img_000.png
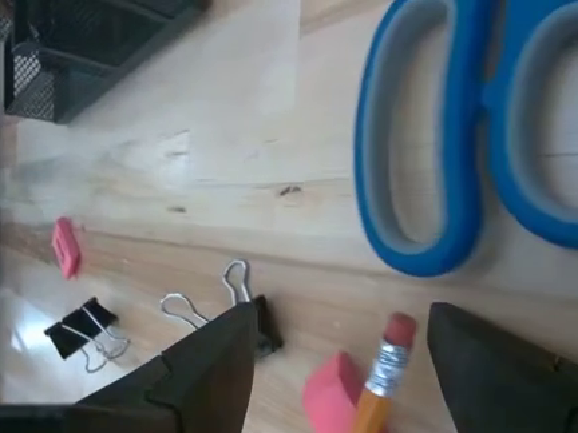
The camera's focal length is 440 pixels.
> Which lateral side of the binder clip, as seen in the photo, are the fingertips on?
right
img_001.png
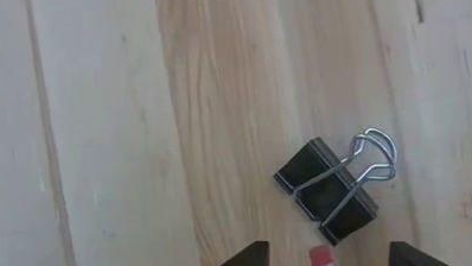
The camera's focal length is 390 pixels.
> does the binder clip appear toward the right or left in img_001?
right
